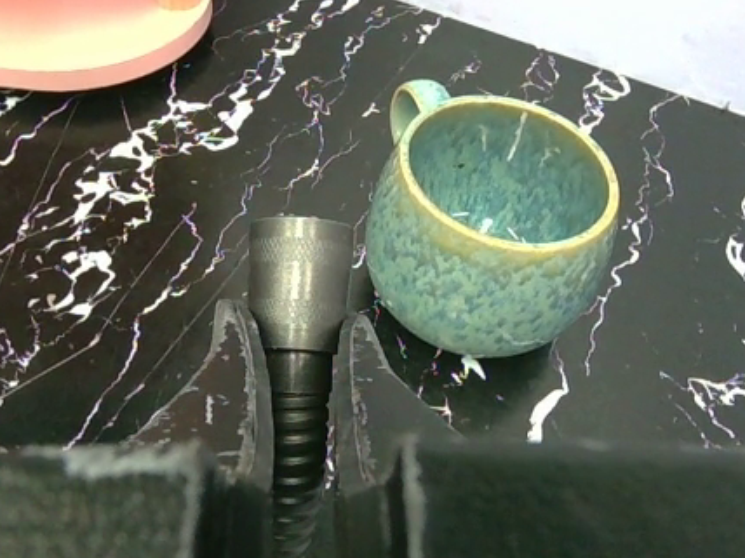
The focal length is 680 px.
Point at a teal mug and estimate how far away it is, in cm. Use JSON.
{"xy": [507, 159], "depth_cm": 33.5}
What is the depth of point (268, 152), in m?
0.403
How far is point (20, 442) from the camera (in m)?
0.281
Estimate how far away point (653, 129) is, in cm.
43.9
